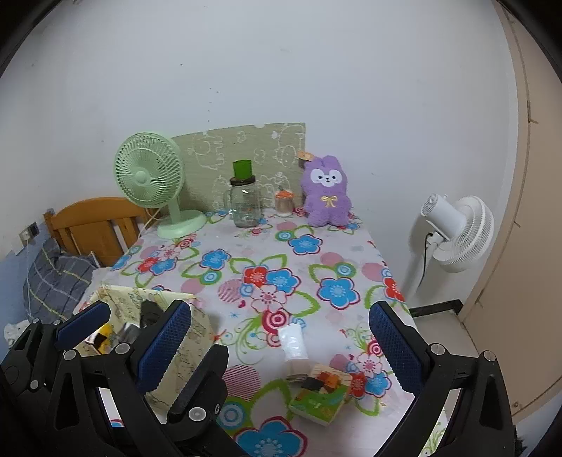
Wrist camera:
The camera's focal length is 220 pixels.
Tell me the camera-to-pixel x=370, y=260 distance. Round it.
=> 45 centimetres
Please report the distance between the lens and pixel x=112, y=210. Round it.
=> 71 centimetres
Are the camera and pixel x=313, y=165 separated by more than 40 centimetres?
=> yes
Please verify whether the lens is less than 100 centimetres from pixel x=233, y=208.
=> yes
